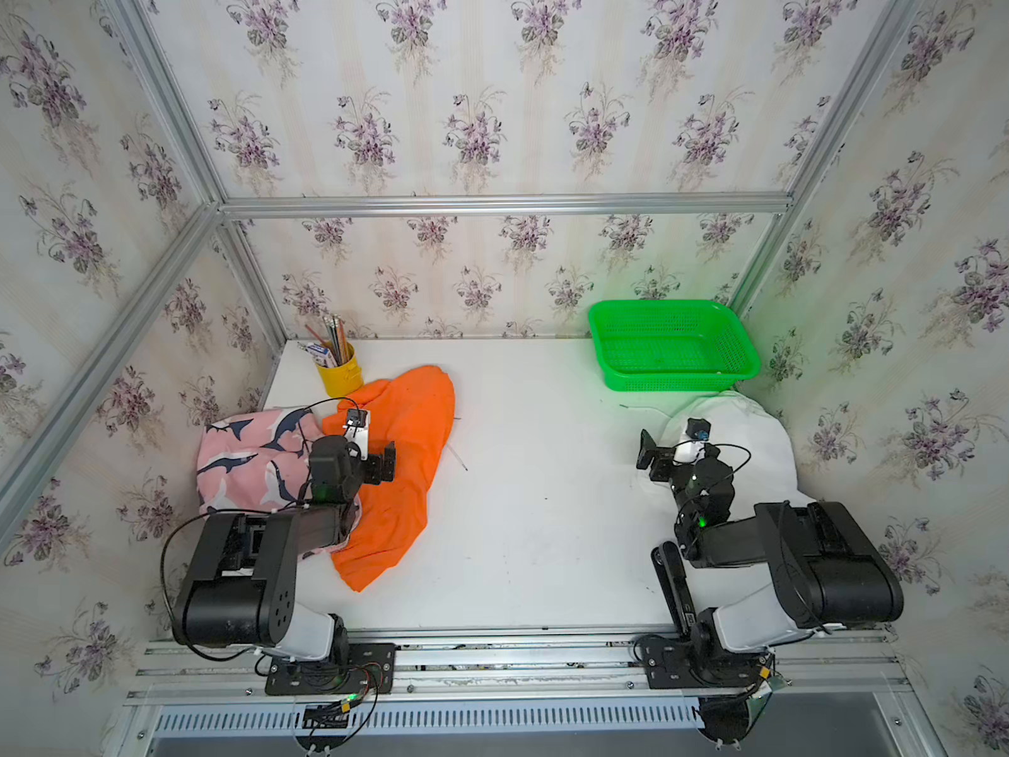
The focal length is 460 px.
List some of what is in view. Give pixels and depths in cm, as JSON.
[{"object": "green plastic basket", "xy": [642, 346], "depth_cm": 122.7}]
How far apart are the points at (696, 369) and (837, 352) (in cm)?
31.5
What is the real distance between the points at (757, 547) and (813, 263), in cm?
68.1
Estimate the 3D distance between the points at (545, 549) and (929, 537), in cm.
60.2
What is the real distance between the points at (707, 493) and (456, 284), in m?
0.74
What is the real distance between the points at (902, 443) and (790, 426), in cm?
26.2
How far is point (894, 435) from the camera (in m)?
0.78
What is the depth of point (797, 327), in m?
1.00
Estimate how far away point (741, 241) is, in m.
1.05
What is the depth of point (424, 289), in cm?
116.6
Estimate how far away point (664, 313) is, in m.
1.21
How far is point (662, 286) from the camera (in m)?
1.17
